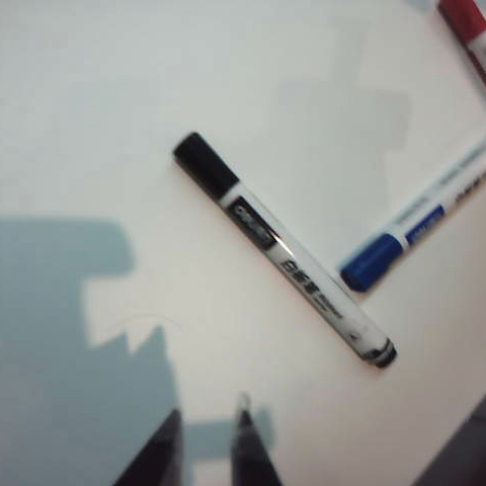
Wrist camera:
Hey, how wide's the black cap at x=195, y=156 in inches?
Around 0.6 in

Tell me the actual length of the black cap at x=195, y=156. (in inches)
Around 1.2 in

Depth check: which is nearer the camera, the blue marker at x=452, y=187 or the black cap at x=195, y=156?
The black cap

